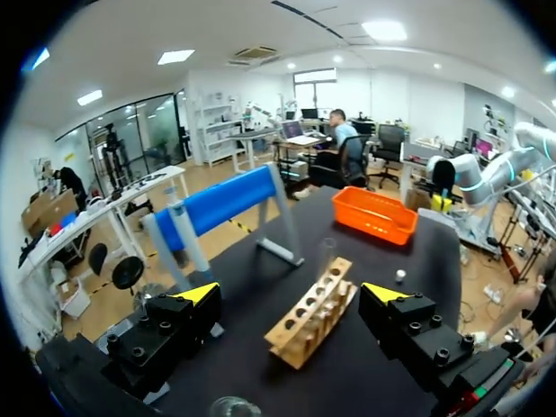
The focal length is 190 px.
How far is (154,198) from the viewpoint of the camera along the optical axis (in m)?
3.089

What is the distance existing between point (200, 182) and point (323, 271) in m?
3.621

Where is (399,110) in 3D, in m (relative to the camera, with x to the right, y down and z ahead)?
(3.043, -2.579, 3.710)

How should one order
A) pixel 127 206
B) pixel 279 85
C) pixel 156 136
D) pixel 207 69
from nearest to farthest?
1. pixel 127 206
2. pixel 207 69
3. pixel 156 136
4. pixel 279 85

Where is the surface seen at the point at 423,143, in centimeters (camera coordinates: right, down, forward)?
(257.8, -121.1, 256.0)

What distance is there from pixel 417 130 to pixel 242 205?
521.1 cm

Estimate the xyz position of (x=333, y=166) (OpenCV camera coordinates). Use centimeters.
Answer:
(55.0, -42.8, 183.2)

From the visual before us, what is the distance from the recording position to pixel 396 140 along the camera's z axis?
271.0 cm

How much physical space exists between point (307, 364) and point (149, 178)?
6.309 feet

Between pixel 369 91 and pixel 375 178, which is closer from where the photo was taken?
pixel 375 178

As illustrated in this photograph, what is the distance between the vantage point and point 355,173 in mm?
1724

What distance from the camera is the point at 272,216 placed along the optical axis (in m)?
2.208

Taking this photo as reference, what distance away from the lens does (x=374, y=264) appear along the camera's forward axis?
0.472m

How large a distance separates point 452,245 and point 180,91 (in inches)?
233.60

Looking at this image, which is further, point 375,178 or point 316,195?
point 375,178

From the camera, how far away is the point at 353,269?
0.469m

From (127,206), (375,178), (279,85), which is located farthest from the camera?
(279,85)

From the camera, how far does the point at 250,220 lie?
7.134 ft

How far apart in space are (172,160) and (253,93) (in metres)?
3.144

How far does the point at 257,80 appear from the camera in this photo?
4.772 metres

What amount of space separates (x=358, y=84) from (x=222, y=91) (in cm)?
367.4

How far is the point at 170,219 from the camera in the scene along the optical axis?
0.276 meters

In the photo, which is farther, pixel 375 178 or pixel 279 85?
pixel 279 85
